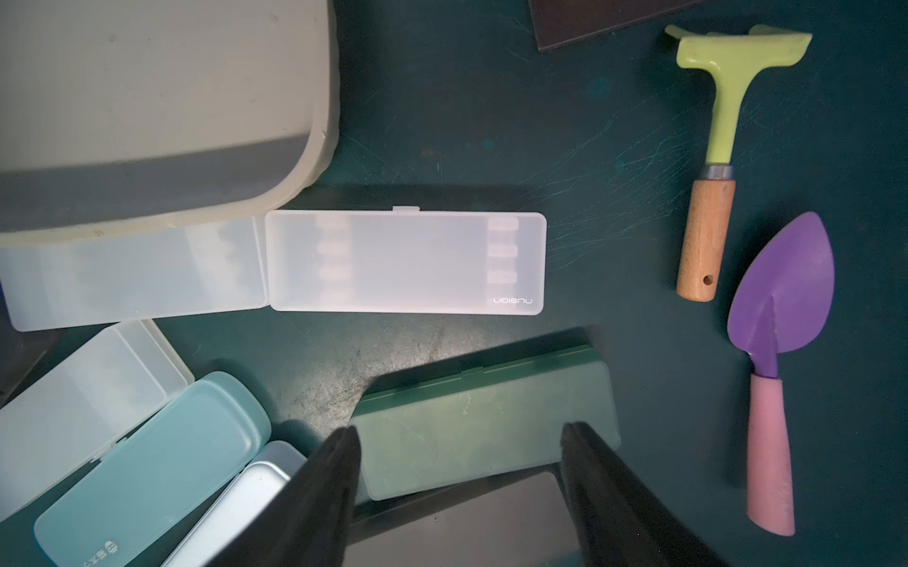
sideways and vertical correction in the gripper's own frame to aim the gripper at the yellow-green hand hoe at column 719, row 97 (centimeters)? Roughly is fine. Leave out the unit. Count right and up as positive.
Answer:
(17, 9)
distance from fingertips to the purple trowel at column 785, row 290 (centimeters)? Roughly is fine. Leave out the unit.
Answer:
29
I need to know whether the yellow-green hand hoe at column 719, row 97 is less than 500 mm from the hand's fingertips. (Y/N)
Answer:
Y
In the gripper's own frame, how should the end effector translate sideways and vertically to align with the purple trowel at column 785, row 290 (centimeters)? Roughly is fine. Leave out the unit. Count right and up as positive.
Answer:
(24, -3)
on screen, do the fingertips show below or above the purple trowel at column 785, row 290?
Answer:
below
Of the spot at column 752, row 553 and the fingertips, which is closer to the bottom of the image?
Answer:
the spot at column 752, row 553
